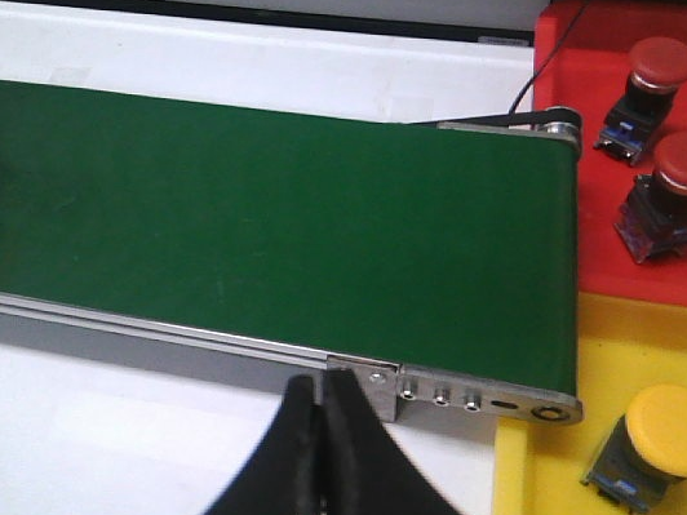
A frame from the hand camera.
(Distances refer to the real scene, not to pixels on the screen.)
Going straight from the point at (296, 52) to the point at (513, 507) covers 37.4 cm.
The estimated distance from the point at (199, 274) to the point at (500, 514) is 18.1 cm.
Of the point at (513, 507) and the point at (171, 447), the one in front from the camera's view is the point at (513, 507).
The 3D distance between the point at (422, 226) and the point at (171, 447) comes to 18.0 cm.
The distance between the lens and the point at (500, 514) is 29.3 cm.
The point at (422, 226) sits 33.1 cm from the camera.
